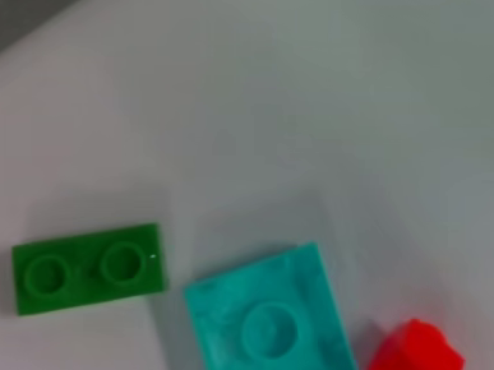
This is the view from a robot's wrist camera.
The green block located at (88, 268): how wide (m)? 0.015 metres.
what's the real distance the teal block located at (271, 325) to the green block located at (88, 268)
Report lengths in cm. 4.2 centimetres.
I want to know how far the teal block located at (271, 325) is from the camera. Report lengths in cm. 17.7 centimetres.
